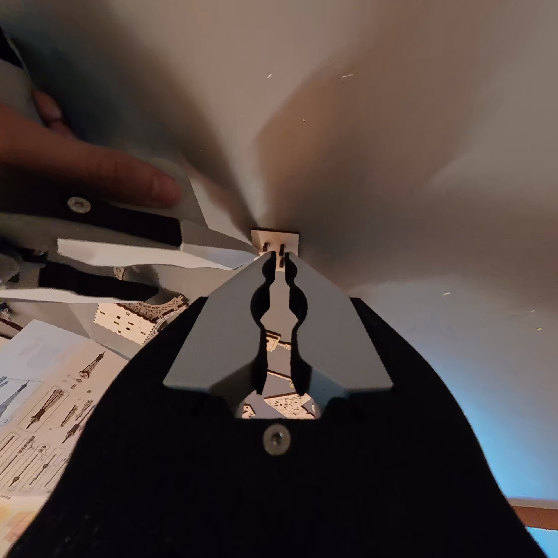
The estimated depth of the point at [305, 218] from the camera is 145 millimetres.
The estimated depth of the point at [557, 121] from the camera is 97 millimetres.
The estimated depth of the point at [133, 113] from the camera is 124 millimetres.
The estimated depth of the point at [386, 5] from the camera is 86 millimetres.
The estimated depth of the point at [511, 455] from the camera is 294 millimetres.
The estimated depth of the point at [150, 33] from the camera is 103 millimetres.
